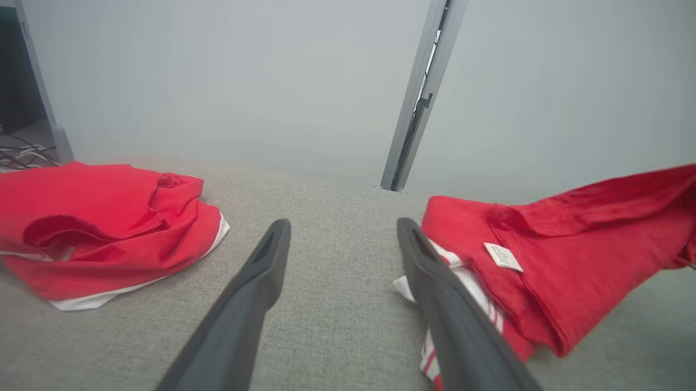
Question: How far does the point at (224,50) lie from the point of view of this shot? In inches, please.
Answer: 23.3 inches

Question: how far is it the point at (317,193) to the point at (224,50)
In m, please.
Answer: 0.457 meters

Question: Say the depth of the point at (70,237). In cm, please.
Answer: 17.8 centimeters

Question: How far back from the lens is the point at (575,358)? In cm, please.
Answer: 21.6 centimeters

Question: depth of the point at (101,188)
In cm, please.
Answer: 22.9 centimeters

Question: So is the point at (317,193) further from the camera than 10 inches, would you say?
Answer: Yes

